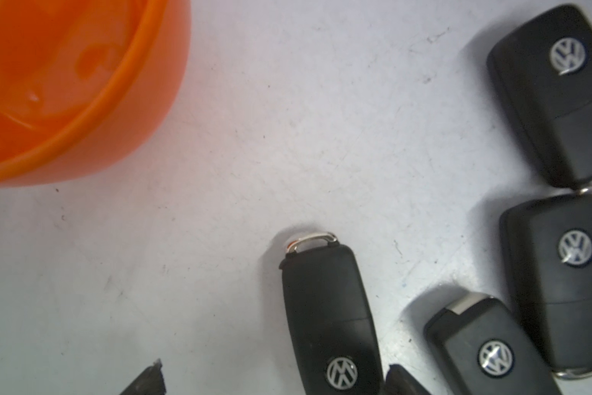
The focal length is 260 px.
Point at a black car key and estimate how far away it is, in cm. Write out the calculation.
Pixel: (327, 305)
Endpoints: (290, 333), (371, 316)
Size in pixels = √((371 - 290)² + (333 - 316)²) = 83 px
True size ≈ 3.2 cm
Distance from the camera = focal length × true size / size in pixels = 260 × 3.2 / 83 = 10.0 cm
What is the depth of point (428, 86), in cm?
11.3
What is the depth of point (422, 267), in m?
0.114
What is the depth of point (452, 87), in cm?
11.2
